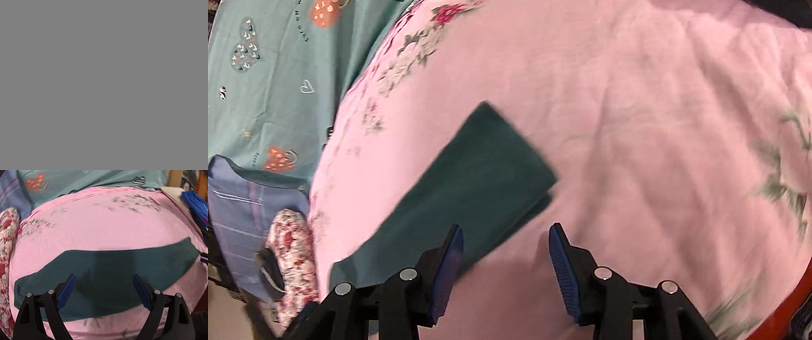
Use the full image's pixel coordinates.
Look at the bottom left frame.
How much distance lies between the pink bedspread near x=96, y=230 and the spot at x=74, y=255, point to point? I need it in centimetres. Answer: Roughly 11.6 cm
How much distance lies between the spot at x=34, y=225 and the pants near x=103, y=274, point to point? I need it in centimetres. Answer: Roughly 43.3 cm
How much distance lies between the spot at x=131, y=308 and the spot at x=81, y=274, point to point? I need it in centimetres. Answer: Roughly 13.4 cm
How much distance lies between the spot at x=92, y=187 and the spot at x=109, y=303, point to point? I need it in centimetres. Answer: Roughly 57.6 cm
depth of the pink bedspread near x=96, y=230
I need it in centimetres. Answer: Roughly 27.3 cm
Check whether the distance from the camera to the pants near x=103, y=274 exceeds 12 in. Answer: No
